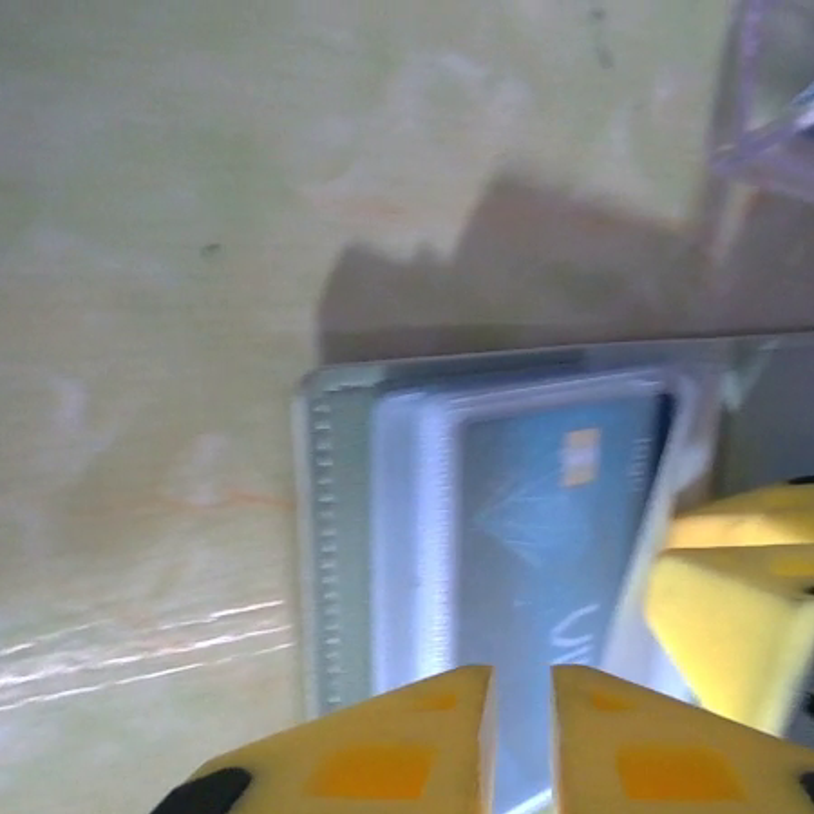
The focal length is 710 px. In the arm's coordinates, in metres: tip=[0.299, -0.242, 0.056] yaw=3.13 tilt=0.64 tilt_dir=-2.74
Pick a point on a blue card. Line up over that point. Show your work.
Blue card: pixel (550, 525)
Where the gripper would land: (415, 564)
Offset right in the picture ≈ 0.029 m
Offset up in the picture ≈ 0.001 m
Picture right, in the arm's axes = (cos(yaw), sin(yaw)) = (cos(3.13), sin(3.13)) = (-1.000, 0.012)
Picture up, in the arm's axes = (-sin(yaw), cos(yaw)) = (-0.012, -1.000)
Move = offset right × picture right + offset up × picture up = 0.029 × (-1.000, 0.012) + 0.001 × (-0.012, -1.000) = (-0.029, -0.001) m
New position = tip + move = (0.299, -0.242) + (-0.029, -0.001) = (0.270, -0.243) m
Distance to move = √((-0.029)² + (-0.001)²) = 0.029 m
Lined up before moving (within 0.02 m)? 0.029 ≥ 0.02, so no
